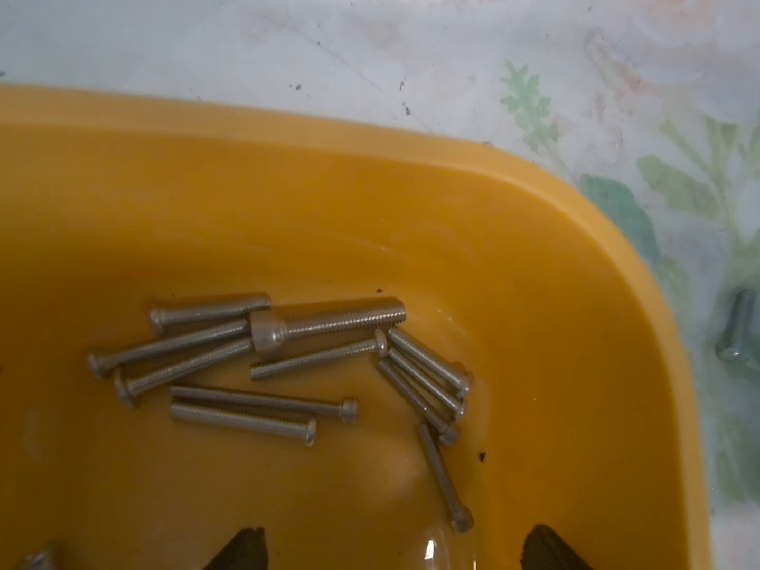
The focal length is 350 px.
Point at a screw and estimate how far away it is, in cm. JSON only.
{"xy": [202, 414], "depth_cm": 10.4}
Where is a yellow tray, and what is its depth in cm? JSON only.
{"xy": [82, 205], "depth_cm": 7.1}
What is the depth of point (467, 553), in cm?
12.1
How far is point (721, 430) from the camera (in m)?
0.15
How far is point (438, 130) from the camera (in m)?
0.14
